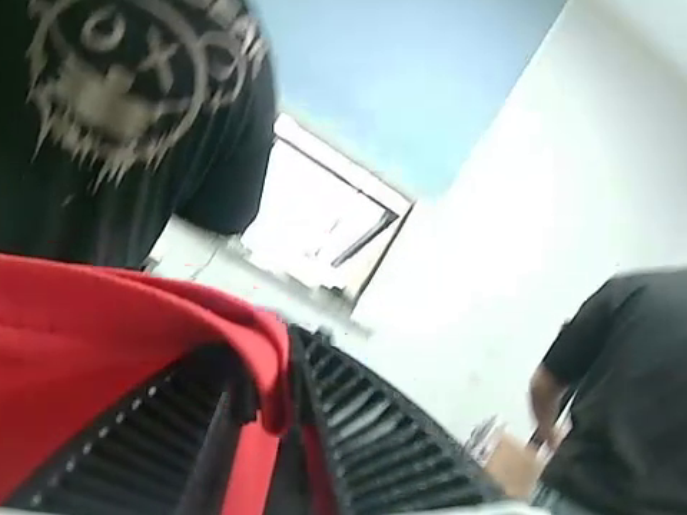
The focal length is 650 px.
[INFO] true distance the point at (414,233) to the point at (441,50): 0.77 m
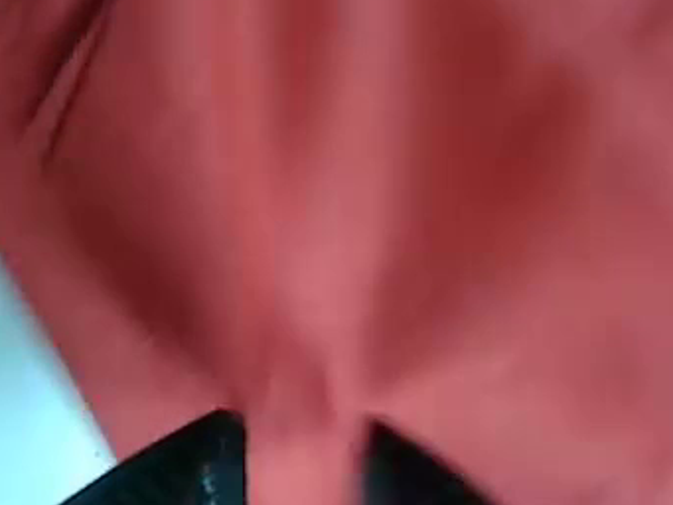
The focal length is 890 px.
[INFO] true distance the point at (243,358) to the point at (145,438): 0.02 m
